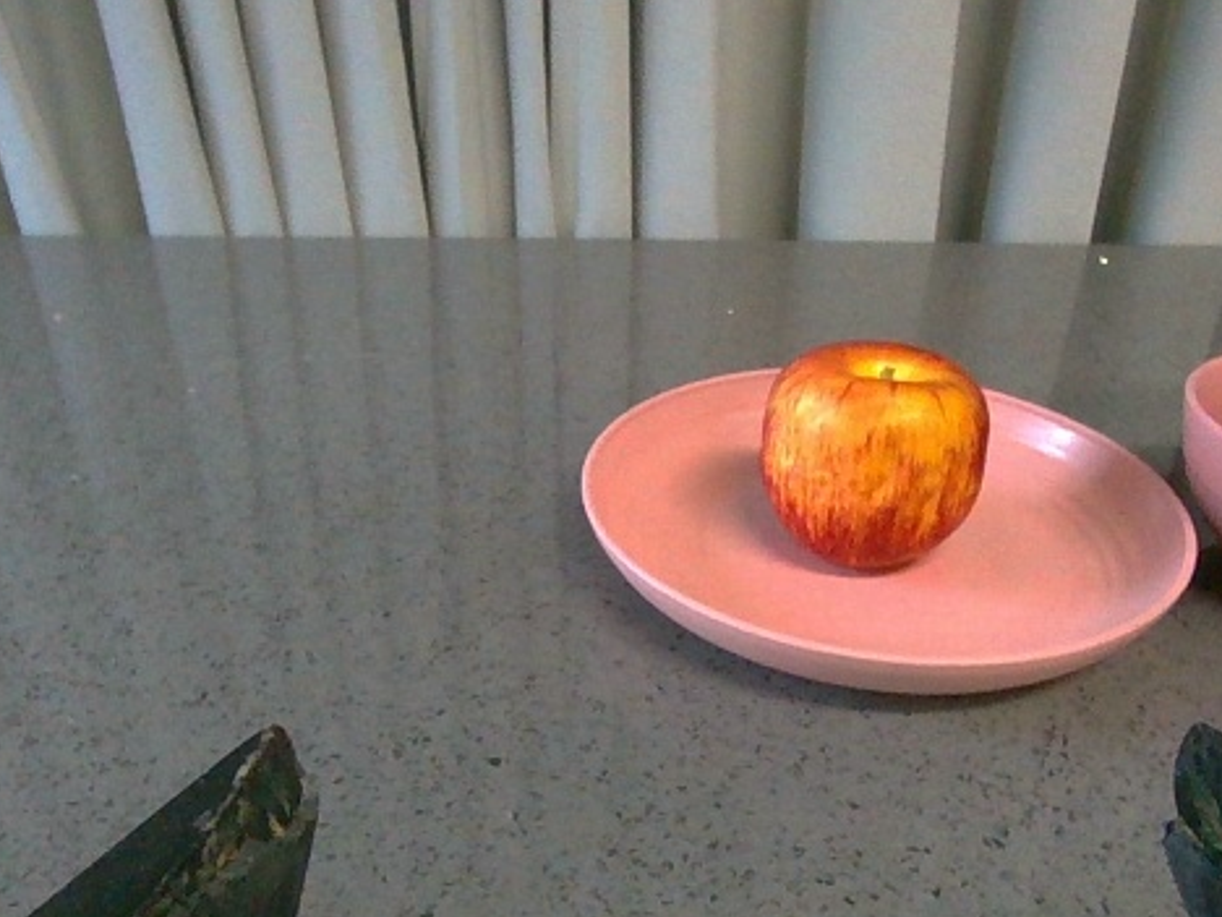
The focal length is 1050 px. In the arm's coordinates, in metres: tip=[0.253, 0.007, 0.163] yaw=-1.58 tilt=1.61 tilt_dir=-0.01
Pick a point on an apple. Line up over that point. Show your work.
Apple: at (873, 453)
Going straight down, the gripper lands: below the image
Offset right in the image ~ 0.065 m
Offset up in the image ~ 0.199 m
Image right, in the arm's axes = (cos(yaw), sin(yaw)) = (cos(-1.58), sin(-1.58)) = (-0.009, -1.000)
Image up, in the arm's axes = (-sin(yaw), cos(yaw)) = (1.000, -0.009)
Move = offset right * image right + offset up * image up = 0.065 * (-0.009, -1.000) + 0.199 * (1.000, -0.009) = (0.198, -0.067) m
Target = tip + move = (0.253, 0.007) + (0.198, -0.067) = (0.451, -0.060) m
Distance to move = sqrt(0.198**2 + (-0.067)**2) = 0.209 m
Lined up before the move (within 0.02 m)? 0.209 >= 0.02, so no
